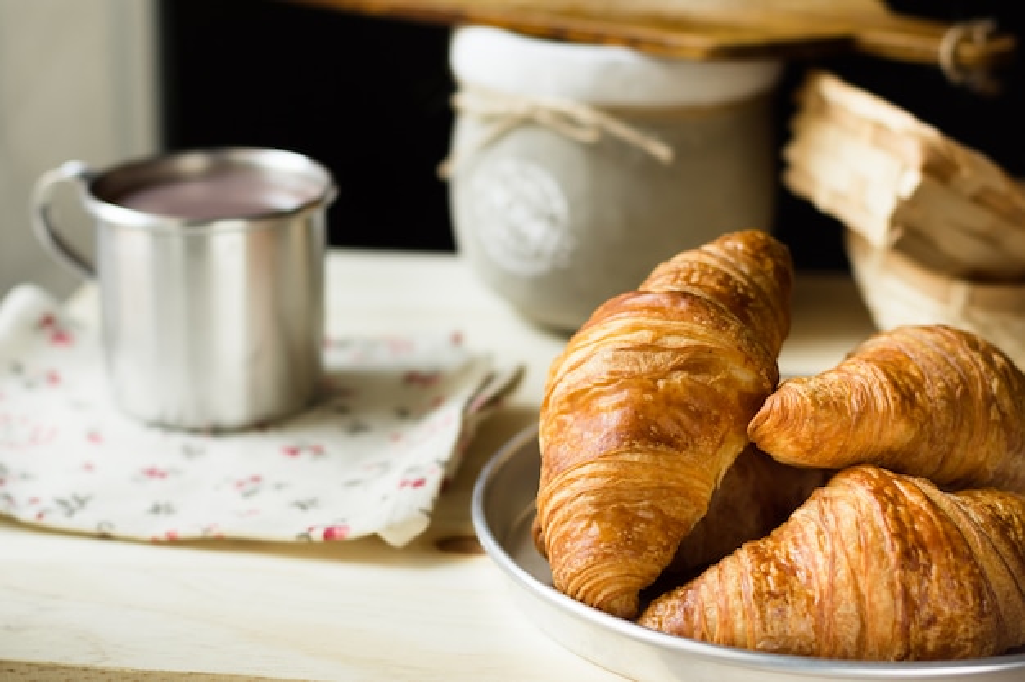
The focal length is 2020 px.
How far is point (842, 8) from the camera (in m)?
0.841
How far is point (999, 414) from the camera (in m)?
0.627
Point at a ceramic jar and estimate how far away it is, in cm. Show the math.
Position in the image: (598, 164)
Endpoints: (451, 187), (772, 138)
Size in the image = √((772 − 451)² + (187 − 138)²) = 325 px
Physical size ≈ 12.9 cm
Distance = focal length × physical size ÷ size in the image = 2020 × 12.9 ÷ 325 = 80.2 cm
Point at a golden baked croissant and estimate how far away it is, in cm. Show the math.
Position in the image: (657, 414)
Endpoints: (562, 591), (752, 231)
Size in the image = √((752 − 562)² + (591 − 231)²) = 407 px
Physical size ≈ 12.2 cm
Distance = focal length × physical size ÷ size in the image = 2020 × 12.2 ÷ 407 = 60.6 cm
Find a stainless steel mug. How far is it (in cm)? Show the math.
Position in the image: (203, 282)
Endpoints: (148, 161), (266, 419)
Size in the image = √((266 − 148)² + (419 − 161)²) = 284 px
Physical size ≈ 10.5 cm
Distance = focal length × physical size ÷ size in the image = 2020 × 10.5 ÷ 284 = 74.7 cm
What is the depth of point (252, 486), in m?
0.717
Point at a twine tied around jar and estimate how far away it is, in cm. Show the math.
Position in the image: (549, 118)
Endpoints: (452, 107), (672, 148)
Size in the image = √((672 − 452)² + (148 − 107)²) = 224 px
Physical size ≈ 8.7 cm
Distance = focal length × physical size ÷ size in the image = 2020 × 8.7 ÷ 224 = 78.5 cm
